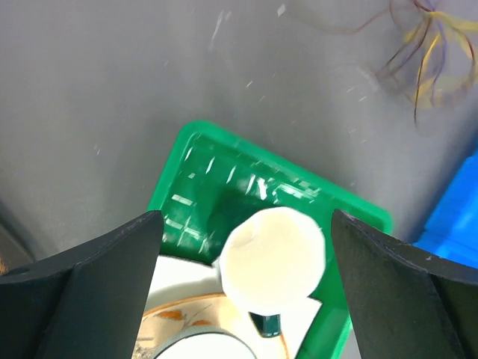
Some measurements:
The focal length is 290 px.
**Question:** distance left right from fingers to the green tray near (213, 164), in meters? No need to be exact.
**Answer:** For the green tray near (213, 164): 0.03 m to the left.

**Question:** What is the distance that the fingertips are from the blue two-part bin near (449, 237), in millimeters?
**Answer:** 328 mm from the fingertips.

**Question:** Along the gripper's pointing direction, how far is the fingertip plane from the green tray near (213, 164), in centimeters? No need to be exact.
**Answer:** The green tray near (213, 164) is 13 cm ahead.

